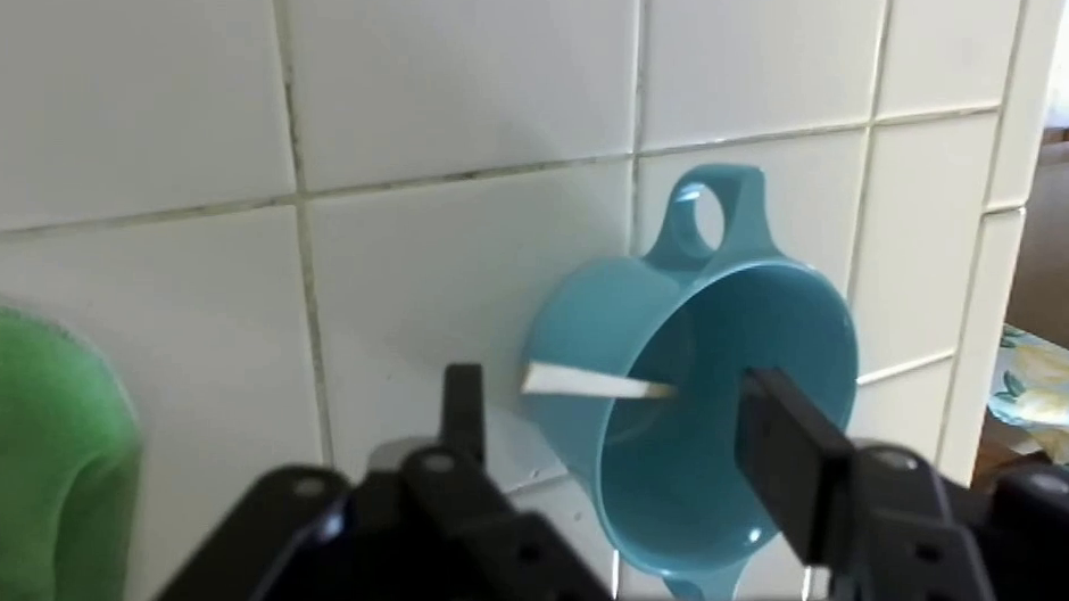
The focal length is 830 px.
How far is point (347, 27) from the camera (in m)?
0.215
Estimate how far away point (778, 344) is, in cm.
25.7
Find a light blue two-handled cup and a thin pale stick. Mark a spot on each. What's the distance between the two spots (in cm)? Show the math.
Light blue two-handled cup: pixel (583, 320), depth ≈ 24.3 cm
Thin pale stick: pixel (587, 381), depth ≈ 22.4 cm
Gap across the image ≈ 1.7 cm
Depth gap = 24.3 − 22.4 = 1.9 cm
Straight-line distance = √(gap across the image² + depth gap²) = √(1.7² + 1.9²) = 2.5 cm
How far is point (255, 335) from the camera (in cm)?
22.9
